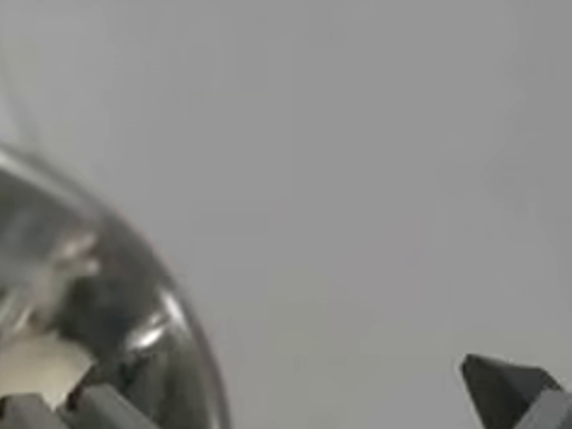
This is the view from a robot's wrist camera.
Need the closer of point x=570, y=136 and point x=408, y=311 to the camera.
Between point x=570, y=136 and point x=408, y=311, the lens is nearest to point x=570, y=136.
How far away does point x=546, y=226 sit from the point where this was shot, in centimetres?
Looking through the camera, point x=546, y=226 is about 39.2 cm away.
Checking: how far is point x=478, y=20 from point x=408, y=311, in centimetres?
In the real scene, point x=478, y=20 and point x=408, y=311 are separated by 16.6 cm, point to point.
